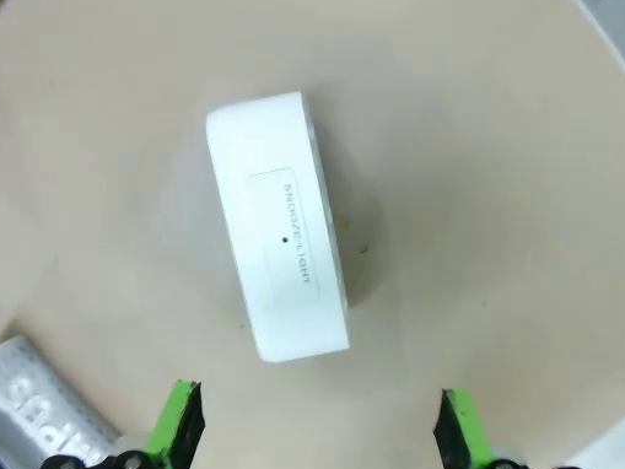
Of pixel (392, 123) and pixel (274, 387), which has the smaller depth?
Closer: pixel (392, 123)

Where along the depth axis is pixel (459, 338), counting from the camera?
It's about 27.9 centimetres away.

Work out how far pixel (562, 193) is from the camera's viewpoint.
The camera is 25.2 centimetres from pixel (562, 193).

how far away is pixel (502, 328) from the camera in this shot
Its depth is about 27.4 centimetres.

